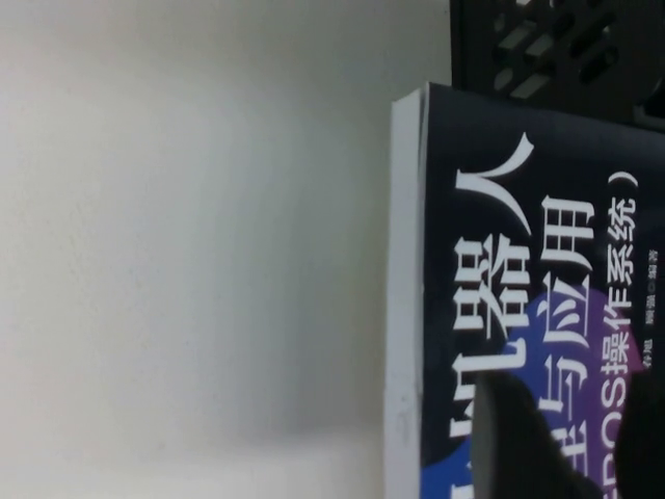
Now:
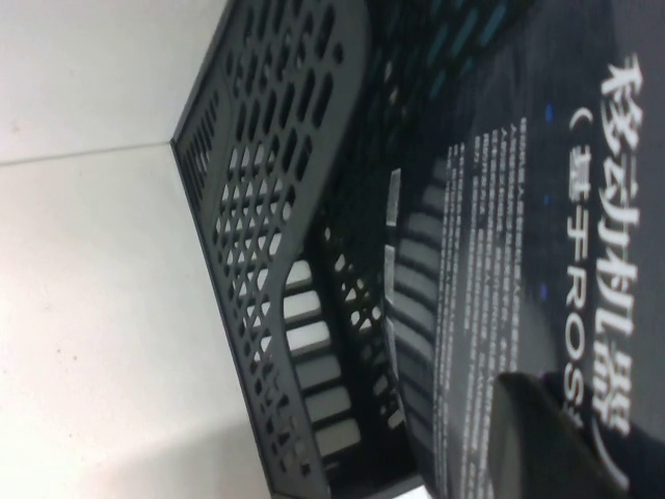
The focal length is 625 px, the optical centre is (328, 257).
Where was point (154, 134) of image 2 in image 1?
out of view
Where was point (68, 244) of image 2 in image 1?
out of view
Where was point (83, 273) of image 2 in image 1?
out of view
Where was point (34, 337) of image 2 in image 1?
out of view
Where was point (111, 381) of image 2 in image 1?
out of view
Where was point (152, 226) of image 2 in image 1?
out of view
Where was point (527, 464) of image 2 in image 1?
on the gripper
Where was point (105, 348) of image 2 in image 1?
out of view
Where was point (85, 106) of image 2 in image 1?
out of view
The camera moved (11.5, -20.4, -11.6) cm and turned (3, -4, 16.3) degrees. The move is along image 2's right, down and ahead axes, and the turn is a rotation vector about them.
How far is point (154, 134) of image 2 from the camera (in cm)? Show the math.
In image 1: out of view, so can't triangulate
Depth ≈ 47.6 cm
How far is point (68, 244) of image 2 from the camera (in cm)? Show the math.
In image 1: out of view, so can't triangulate
Depth ≈ 44.1 cm
